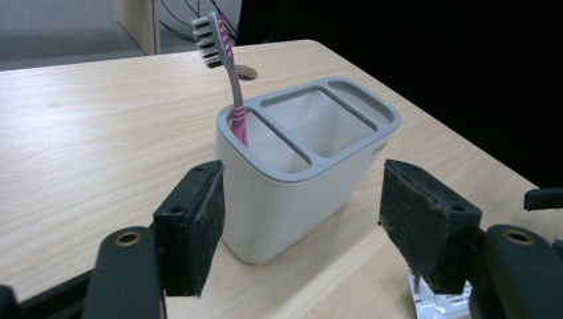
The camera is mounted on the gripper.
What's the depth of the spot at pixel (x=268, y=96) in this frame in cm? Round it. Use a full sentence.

The image puts the spot at pixel (x=268, y=96) at a depth of 21 centimetres.

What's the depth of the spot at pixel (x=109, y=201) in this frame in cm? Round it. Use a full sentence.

The image puts the spot at pixel (x=109, y=201) at a depth of 25 centimetres.

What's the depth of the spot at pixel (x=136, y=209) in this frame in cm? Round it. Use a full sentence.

The image puts the spot at pixel (x=136, y=209) at a depth of 25 centimetres.

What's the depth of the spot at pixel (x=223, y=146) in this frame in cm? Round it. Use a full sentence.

The image puts the spot at pixel (x=223, y=146) at a depth of 18 centimetres.

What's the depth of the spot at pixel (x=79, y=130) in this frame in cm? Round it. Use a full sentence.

The image puts the spot at pixel (x=79, y=130) at a depth of 29 centimetres.

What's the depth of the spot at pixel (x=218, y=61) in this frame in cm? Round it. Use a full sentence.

The image puts the spot at pixel (x=218, y=61) at a depth of 18 centimetres.

